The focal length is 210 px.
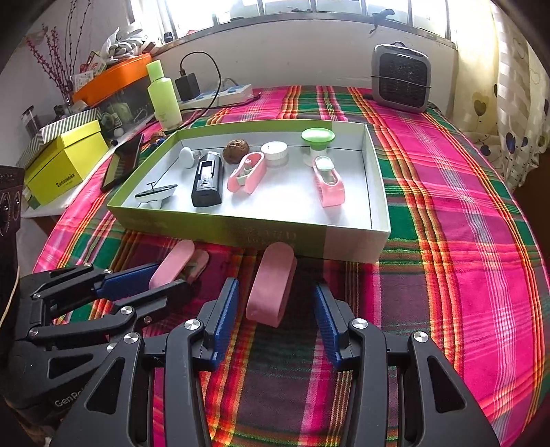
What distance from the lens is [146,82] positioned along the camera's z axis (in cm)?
44.5

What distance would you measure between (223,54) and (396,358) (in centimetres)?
70.4

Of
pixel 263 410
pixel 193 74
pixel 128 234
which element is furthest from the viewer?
pixel 193 74

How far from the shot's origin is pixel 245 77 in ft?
1.631

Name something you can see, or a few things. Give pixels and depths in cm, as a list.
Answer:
- green box (240, 234): 13.8 cm

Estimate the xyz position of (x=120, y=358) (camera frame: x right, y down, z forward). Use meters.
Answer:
(-0.055, 0.046, 0.051)

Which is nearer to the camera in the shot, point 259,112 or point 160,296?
point 160,296

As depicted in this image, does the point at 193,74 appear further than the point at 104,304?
Yes

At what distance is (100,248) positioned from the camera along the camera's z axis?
0.181m

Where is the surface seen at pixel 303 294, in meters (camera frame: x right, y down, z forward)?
(0.019, 0.040, 0.128)

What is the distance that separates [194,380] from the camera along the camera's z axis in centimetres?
5.1

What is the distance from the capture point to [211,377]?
3.95 inches

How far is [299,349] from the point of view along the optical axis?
0.352ft

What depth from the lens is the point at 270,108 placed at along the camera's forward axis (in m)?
0.336

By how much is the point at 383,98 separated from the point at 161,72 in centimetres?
42.2

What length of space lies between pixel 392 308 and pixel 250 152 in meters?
0.214

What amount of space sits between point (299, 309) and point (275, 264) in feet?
0.107

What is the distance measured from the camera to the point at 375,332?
0.071 metres
